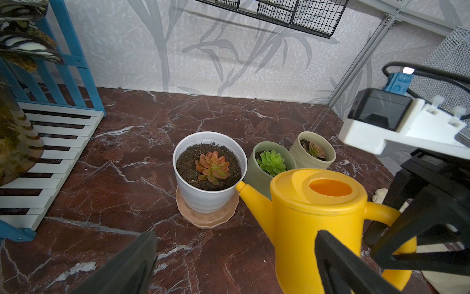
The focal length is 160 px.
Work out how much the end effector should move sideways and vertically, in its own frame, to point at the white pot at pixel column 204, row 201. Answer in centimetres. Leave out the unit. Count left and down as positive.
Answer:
+4.7, +10.7
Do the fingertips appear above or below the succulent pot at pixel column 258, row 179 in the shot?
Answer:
Below
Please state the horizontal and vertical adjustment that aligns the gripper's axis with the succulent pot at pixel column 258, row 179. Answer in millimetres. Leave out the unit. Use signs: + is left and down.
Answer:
-53, +127
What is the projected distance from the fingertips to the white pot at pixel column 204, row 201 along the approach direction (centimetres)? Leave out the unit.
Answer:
13.8
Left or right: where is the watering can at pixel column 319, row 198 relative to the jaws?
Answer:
right
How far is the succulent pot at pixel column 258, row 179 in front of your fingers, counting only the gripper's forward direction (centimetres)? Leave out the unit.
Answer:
21.9
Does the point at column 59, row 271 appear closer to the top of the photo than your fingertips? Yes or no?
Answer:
No
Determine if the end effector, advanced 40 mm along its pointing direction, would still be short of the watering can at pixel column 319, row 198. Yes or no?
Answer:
Yes
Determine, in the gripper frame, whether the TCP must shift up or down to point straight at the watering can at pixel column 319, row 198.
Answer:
down
